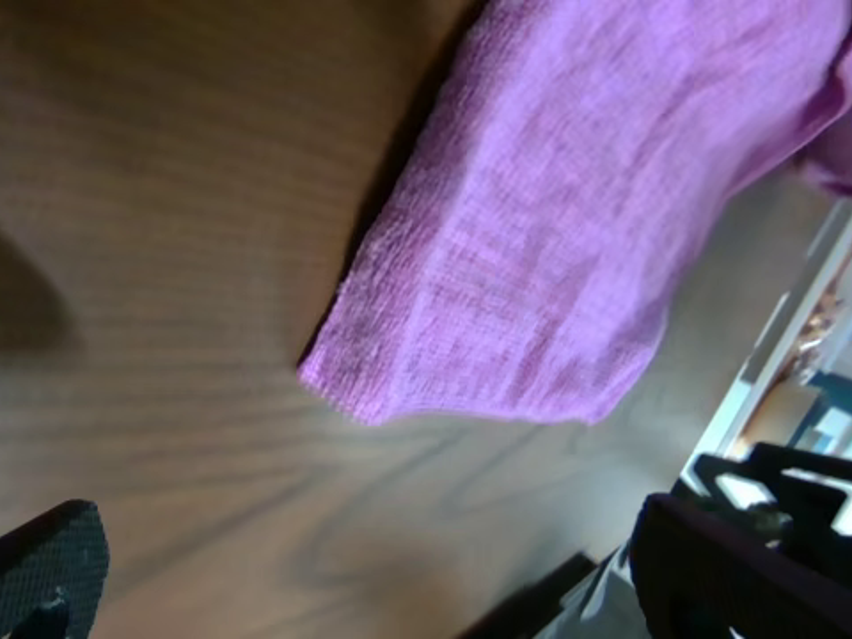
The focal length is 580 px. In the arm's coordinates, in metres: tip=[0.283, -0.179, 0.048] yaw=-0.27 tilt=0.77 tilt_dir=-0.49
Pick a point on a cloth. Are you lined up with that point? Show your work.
Cloth: pixel (623, 107)
Where the gripper would land if lowered vertically: (172, 357)
Offset right in the image ≈ 0.186 m
Offset up in the image ≈ 0.026 m
Image right, in the arm's axes = (cos(yaw), sin(yaw)) = (cos(-0.27), sin(-0.27)) = (0.964, -0.267)
Image up, in the arm's axes = (-sin(yaw), cos(yaw)) = (0.267, 0.964)
Move = offset right × image right + offset up × image up = 0.186 × (0.964, -0.267) + 0.026 × (0.267, 0.964) = (0.186, -0.025) m
Target = tip + move = (0.283, -0.179) + (0.186, -0.025) = (0.469, -0.204) m
Distance to move = √(0.186² + (-0.025)²) = 0.188 m
Lined up (within 0.02 m)? 0.188 ≥ 0.02, so no
